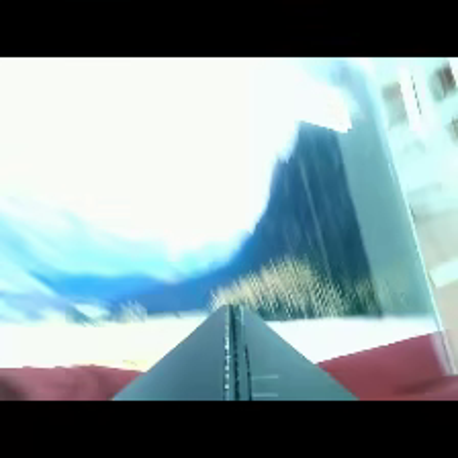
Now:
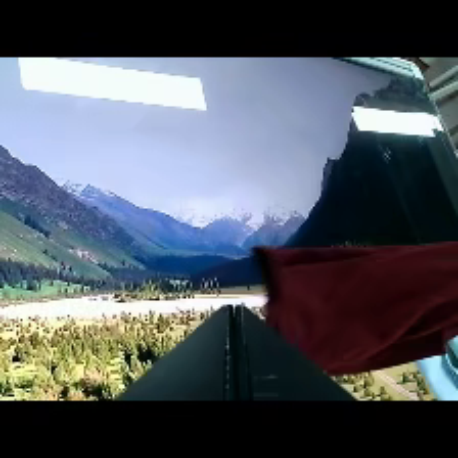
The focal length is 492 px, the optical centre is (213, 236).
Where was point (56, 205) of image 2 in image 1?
out of view
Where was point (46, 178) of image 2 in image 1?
out of view
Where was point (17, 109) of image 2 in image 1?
out of view
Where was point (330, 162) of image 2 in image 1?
[282, 168]
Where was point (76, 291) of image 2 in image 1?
out of view
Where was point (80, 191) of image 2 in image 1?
out of view
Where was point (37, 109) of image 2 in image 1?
out of view
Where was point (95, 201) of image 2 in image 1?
out of view
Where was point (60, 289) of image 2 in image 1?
out of view
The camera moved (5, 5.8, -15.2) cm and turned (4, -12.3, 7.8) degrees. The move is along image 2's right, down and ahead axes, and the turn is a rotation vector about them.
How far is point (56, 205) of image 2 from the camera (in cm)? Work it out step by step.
Same point in image 1: out of view, so can't triangulate
Depth ≈ 59.9 cm
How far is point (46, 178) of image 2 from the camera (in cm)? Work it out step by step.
Same point in image 1: out of view, so can't triangulate
Depth ≈ 60.8 cm
